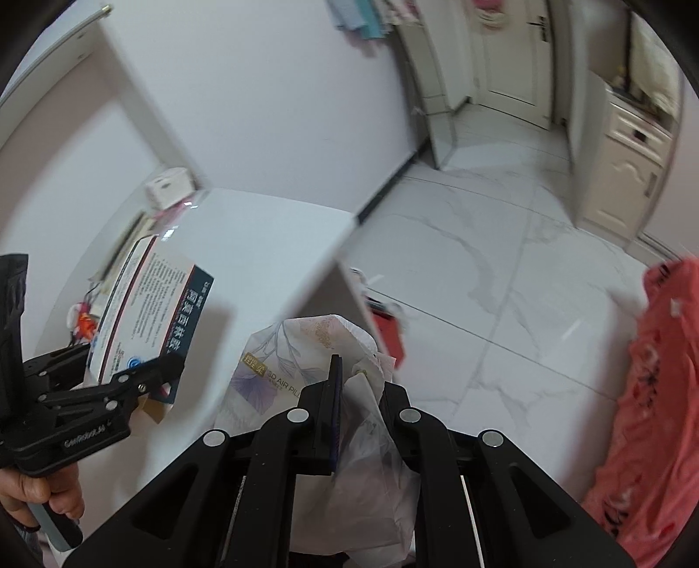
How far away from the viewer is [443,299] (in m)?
1.01

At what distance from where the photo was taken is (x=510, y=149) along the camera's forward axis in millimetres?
1427

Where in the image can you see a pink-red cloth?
[655,393]

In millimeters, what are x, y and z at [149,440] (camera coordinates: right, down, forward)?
(-235, 170, 218)

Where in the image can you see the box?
(144,315)

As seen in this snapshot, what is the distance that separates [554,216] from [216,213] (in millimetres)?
1469

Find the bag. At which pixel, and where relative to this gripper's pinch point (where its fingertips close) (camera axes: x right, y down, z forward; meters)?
(280, 372), offset (-0.037, 0.003, 0.006)

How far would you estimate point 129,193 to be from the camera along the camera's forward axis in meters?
0.48

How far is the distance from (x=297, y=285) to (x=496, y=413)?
0.81 m

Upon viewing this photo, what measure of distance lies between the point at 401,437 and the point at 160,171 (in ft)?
2.47

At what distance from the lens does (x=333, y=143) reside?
98.4 centimetres

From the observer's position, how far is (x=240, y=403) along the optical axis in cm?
13.7

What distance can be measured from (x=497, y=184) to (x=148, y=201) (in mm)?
1607

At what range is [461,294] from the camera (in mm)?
999

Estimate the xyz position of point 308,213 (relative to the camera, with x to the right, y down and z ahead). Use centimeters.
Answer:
(-5.1, -10.6, 33.1)

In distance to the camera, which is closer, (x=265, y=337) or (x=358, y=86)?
(x=265, y=337)

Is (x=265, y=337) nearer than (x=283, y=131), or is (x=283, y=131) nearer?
(x=265, y=337)

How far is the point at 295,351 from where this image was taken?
13.4 centimetres

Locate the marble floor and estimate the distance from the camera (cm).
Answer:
(503,284), 96.3 cm

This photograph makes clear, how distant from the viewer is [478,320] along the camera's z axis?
92.3 centimetres

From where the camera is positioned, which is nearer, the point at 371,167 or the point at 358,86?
the point at 358,86
